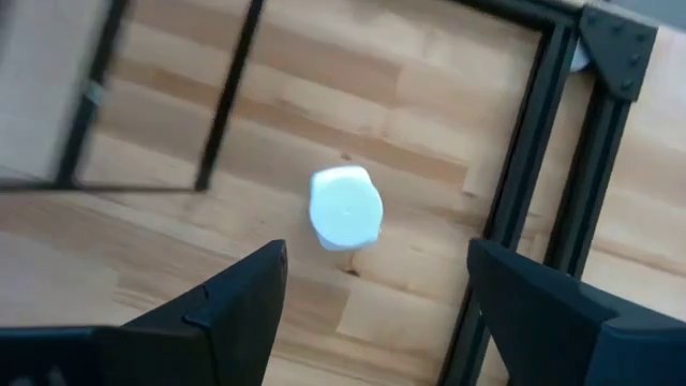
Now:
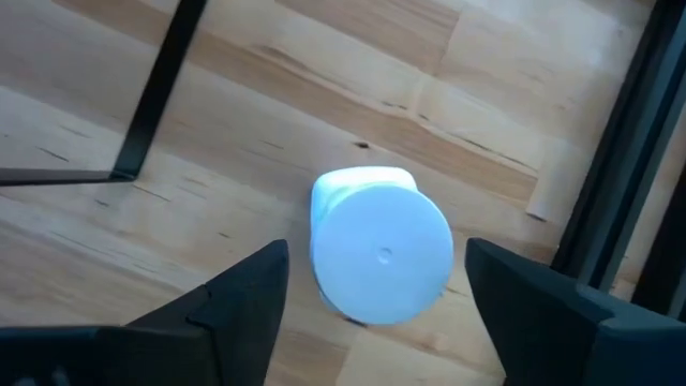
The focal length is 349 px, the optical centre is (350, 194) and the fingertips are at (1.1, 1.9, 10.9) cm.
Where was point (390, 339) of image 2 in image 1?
[377, 284]
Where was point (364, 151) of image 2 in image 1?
[348, 161]
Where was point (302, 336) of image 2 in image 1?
[314, 284]
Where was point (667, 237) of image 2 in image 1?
[567, 200]
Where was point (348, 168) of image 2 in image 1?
[328, 170]
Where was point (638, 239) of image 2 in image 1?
[546, 204]
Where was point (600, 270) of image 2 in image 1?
[512, 224]
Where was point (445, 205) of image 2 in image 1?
[404, 191]
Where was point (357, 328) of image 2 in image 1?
[353, 278]
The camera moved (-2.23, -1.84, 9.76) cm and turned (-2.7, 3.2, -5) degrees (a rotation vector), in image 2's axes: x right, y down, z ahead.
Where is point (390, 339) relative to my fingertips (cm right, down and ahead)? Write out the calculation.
In image 1: (377, 284)
Lens distortion: small
Without the rotation = (377, 284) rotated by (2.7, -3.2, 5) degrees = (350, 268)
Parallax in y = 268 − 339 = -71 px
Pixels from centre = 268 − 194 = 74 px
Depth = (focal length × move down − pixels from centre × move ahead) / parallax = (349 × (-1.84) − 74 × 9.76) / (-71) = (-642.16 − 722.24) / (-71) = -1364.4 / (-71) = 19.2 cm
Right of the camera = (x − centre x) × depth / focal length = (390 − 350) × 19.2 / 349 = 2.2 cm
Down from the camera = (y − centre y) × depth / focal length = (339 − 194) × 19.2 / 349 = 8.0 cm
From the fingertips = (right, down, depth) − fingertips = (2.2, 8.0, 19.2) − (1.1, 1.9, 10.9) = (1.1, 6.1, 8.3) cm
Is that point where the fingertips would close? no
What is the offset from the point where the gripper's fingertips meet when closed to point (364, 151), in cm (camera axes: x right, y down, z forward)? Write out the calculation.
In image 1: (348, 161)
Lens distortion: small
Without the rotation = (348, 161) rotated by (2.7, -3.2, 5) degrees = (332, 143)
Parallax in x = 332 − 364 = -32 px
Pixels from centre = 332 − 350 = -18 px
Depth = (focal length × move right − pixels from centre × move ahead) / parallax = (349 × (-2.23) − (-18) × 9.76) / (-32) = (-778.27 − (-175.68)) / (-32) = -602.59 / (-32) = 18.8 cm
Right of the camera = (x − centre x) × depth / focal length = (364 − 350) × 18.8 / 349 = 0.8 cm
Down from the camera = (y − centre y) × depth / focal length = (151 − 194) × 18.8 / 349 = -2.3 cm
From the fingertips = (right, down, depth) − fingertips = (0.8, -2.3, 18.8) − (1.1, 1.9, 10.9) = (-0.3, -4.2, 7.9) cm
Is that point where the fingertips would close? no
